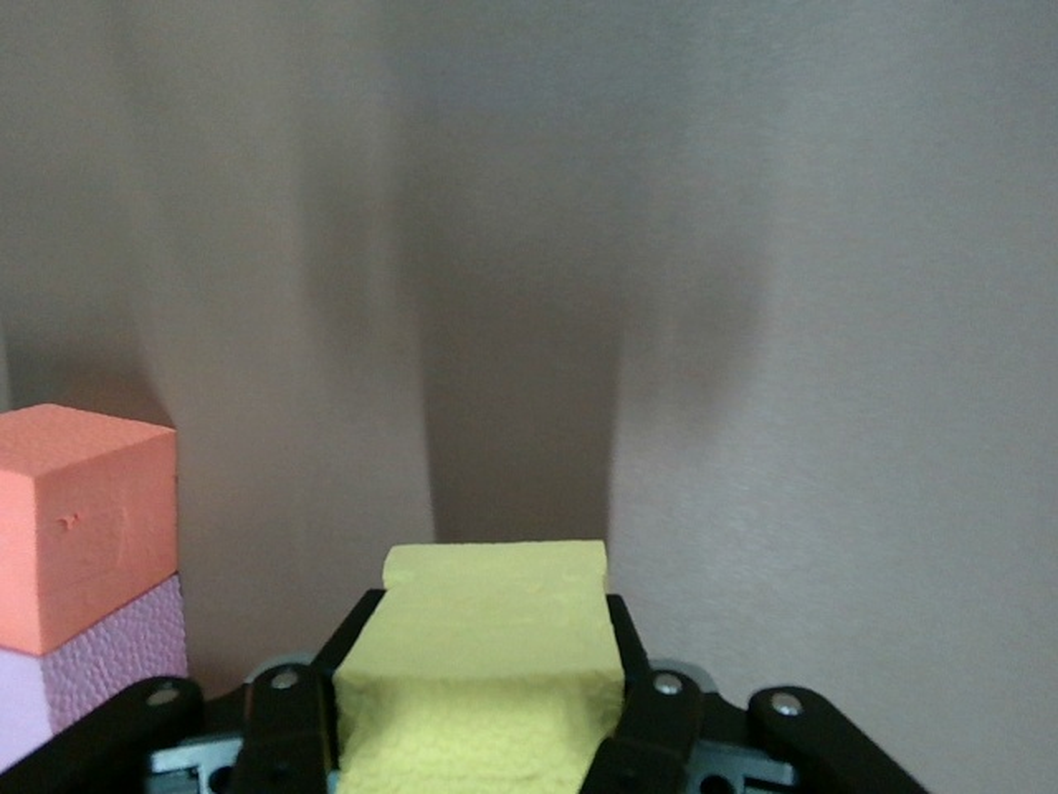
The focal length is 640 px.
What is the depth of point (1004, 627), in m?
0.197
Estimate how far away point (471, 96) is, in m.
0.194
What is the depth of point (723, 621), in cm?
21.5
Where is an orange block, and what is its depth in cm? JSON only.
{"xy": [86, 478], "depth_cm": 20.6}
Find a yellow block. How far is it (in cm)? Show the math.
Position in the image: (480, 682)
Opposite edges: (341, 667), (620, 667)
Apparent size = 620 − 341 = 279 px
Physical size ≈ 5.4 cm
Depth = focal length × physical size / apparent size = 640 × 5.4 / 279 = 12.4 cm
